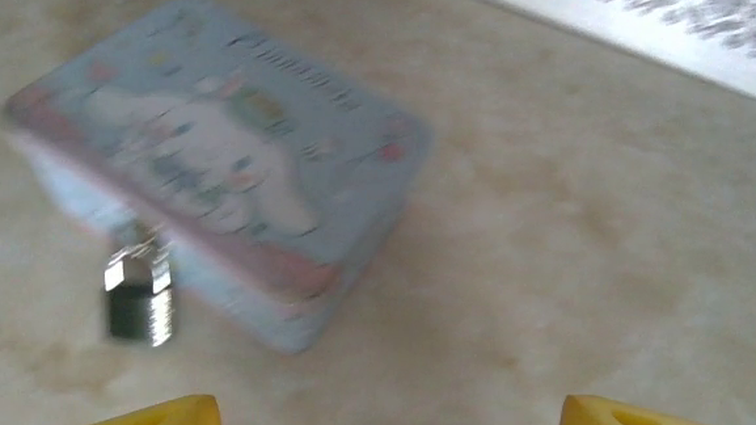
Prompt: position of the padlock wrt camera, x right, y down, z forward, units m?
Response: (-0.118, 0.031, 0.244)

